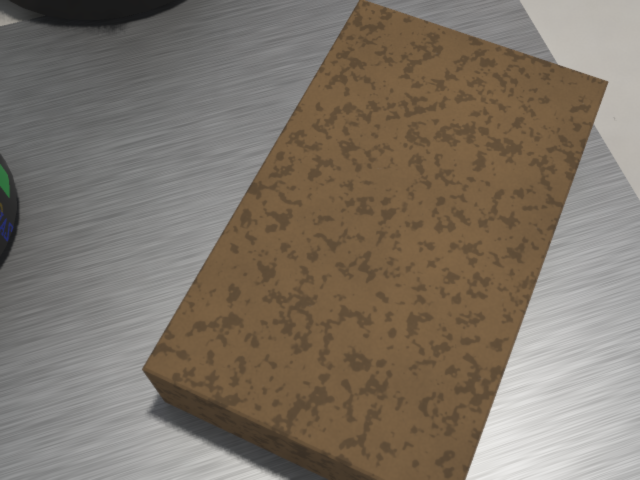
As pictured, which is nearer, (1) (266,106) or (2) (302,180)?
(2) (302,180)

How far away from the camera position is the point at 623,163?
29.4 centimetres

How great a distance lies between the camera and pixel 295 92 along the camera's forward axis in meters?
0.31

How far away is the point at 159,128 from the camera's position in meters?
0.30

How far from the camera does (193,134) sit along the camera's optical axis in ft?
0.98

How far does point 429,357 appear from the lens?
0.22 m

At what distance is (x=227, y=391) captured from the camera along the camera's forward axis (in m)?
0.21

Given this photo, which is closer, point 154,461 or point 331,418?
point 331,418

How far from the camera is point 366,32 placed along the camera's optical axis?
0.28 meters

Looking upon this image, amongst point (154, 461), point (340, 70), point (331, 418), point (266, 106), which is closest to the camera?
point (331, 418)

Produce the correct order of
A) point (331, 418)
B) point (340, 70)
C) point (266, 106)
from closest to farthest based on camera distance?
point (331, 418), point (340, 70), point (266, 106)

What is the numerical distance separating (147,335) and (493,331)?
0.12 m

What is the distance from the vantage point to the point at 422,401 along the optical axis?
21.2cm

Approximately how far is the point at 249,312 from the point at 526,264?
0.283ft

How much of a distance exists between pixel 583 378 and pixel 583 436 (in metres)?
0.02

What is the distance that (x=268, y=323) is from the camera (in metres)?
0.22

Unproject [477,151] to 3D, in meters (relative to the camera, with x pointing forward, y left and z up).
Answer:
(0.251, -0.053, 0.030)

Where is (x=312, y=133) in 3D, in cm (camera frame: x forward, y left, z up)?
(25.4, 0.3, 3.6)

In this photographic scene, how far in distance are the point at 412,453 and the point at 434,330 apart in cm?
3.7

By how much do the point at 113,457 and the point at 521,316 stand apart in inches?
5.37

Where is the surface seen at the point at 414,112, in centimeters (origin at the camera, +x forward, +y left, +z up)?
(25.8, -3.3, 4.4)

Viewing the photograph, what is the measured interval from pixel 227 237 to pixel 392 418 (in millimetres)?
76
